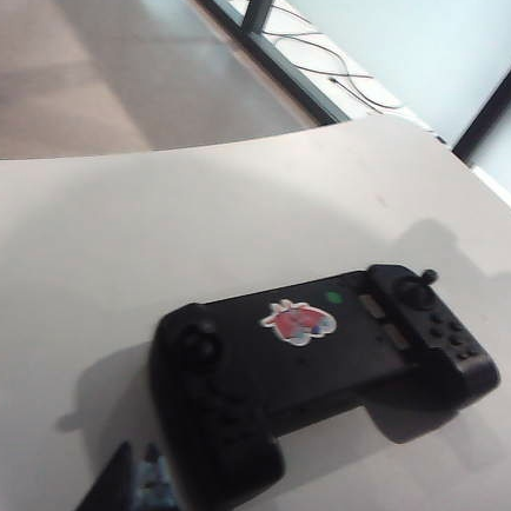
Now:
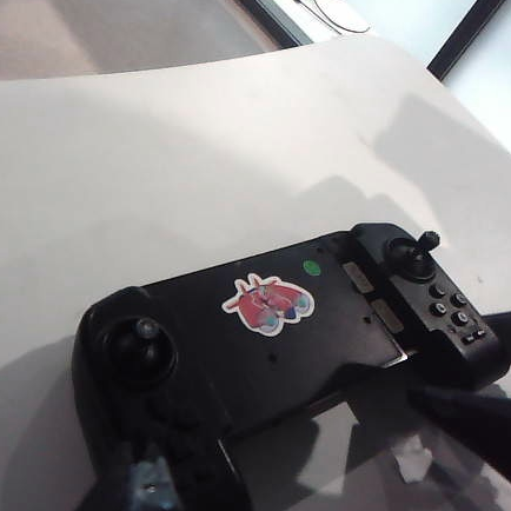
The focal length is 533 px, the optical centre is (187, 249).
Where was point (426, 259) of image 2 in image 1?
[428, 292]
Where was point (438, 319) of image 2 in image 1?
[437, 340]
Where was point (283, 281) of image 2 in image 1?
[310, 306]
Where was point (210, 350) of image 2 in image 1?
[252, 351]
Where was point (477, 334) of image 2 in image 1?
[471, 353]
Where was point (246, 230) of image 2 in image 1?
[281, 269]
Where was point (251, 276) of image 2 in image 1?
[284, 301]
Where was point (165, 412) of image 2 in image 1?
[220, 389]
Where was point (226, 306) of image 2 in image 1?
[265, 322]
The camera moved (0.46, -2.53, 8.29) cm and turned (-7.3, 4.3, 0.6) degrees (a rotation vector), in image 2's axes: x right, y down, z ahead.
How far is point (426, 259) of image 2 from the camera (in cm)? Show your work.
In image 1: (428, 292)
Lens distortion: small
Corrected for the turn = (428, 292) rotated by (7.3, -4.3, -0.6) degrees = (381, 221)
Disparity in x = 381 - 426 = -45 px
Pixels from centre = 381 - 187 = 194 px
Depth = (focal length × move right - pixels from centre × move ahead) / disparity = (533 × 0.46 - 194 × 8.29) / (-45) = (245.18 - 1608.26) / (-45) = -1363.08 / (-45) = 30.3 cm
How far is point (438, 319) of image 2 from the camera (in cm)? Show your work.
In image 1: (437, 340)
Lens distortion: small
Corrected for the turn = (437, 340) rotated by (7.3, -4.3, -0.6) degrees = (387, 267)
Disparity in y = 267 - 319 = -52 px
Pixels from centre = 267 - 249 = 18 px
Depth = (focal length × move down - pixels from centre × move ahead) / disparity = (533 × (-2.53) - 18 × 8.29) / (-52) = (-1348.49 - 149.22) / (-52) = -1497.71 / (-52) = 28.8 cm
